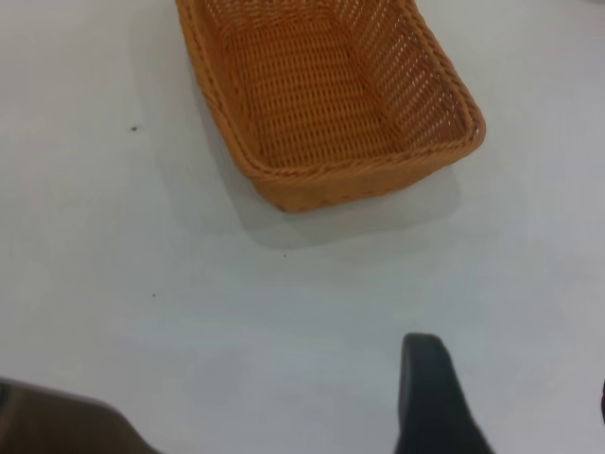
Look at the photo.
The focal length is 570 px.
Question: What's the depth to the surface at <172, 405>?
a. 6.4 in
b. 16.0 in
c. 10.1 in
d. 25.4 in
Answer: b.

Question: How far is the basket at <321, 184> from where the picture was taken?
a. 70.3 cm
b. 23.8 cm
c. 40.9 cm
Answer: c.

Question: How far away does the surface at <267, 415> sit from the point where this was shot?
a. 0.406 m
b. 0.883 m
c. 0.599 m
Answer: a.

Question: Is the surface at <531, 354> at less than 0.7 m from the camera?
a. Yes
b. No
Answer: a.

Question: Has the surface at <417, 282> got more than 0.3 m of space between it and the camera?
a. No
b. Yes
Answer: b.

